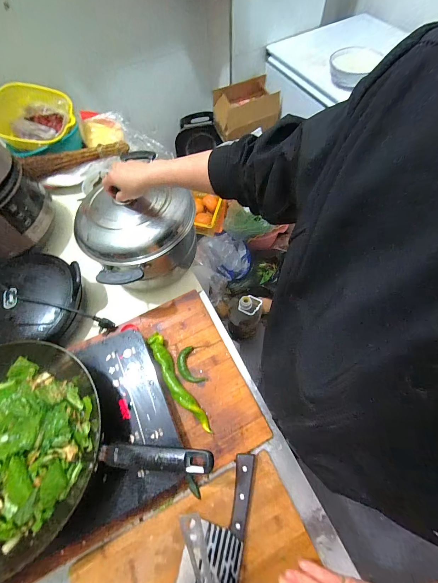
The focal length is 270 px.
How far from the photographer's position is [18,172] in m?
0.646

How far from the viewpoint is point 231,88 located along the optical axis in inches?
47.26

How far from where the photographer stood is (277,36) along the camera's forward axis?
137.7 cm

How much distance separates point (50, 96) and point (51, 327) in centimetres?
80.7

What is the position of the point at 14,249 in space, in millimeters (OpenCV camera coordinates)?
(-531, -112, 688)

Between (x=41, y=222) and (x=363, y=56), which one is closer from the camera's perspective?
(x=41, y=222)

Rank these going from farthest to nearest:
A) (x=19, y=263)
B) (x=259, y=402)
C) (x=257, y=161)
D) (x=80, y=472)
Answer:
(x=19, y=263) > (x=259, y=402) > (x=80, y=472) > (x=257, y=161)

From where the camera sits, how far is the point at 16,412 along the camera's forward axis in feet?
1.441

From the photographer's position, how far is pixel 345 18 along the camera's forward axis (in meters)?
1.202

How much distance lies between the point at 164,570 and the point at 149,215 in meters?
0.624

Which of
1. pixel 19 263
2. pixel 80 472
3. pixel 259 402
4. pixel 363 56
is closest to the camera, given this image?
pixel 80 472

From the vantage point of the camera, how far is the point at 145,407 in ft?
1.703

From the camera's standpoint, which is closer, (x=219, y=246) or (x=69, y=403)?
(x=69, y=403)

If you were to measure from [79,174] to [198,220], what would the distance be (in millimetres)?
599

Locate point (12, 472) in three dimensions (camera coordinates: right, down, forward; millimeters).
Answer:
(-308, 270, 410)

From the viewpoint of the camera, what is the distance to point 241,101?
1.278 metres

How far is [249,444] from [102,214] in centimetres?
55.9

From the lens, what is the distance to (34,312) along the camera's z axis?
0.604 metres

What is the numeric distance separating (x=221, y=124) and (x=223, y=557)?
144.0cm

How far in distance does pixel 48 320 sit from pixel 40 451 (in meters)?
0.272

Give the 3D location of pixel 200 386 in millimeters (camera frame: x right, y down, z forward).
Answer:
(-39, 201, 582)

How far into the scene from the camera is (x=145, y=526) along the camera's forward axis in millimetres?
488

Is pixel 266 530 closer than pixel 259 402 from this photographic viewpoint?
Yes
